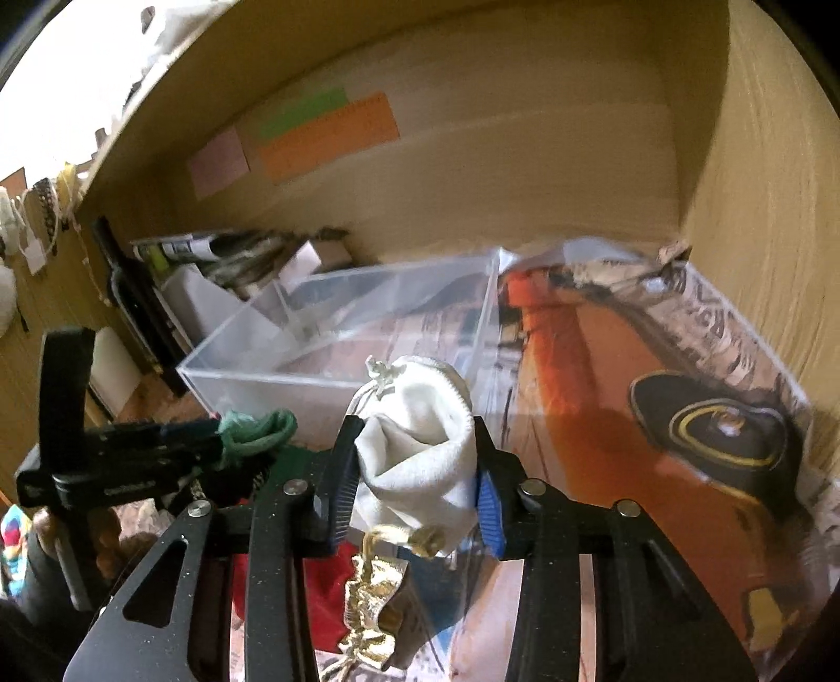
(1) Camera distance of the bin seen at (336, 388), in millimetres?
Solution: 171 mm.
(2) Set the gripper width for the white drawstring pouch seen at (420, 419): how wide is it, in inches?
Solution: 1.4 in.
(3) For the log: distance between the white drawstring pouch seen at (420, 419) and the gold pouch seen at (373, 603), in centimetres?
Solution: 8.4 cm.
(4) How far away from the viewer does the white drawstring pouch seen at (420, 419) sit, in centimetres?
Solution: 10.9 cm.
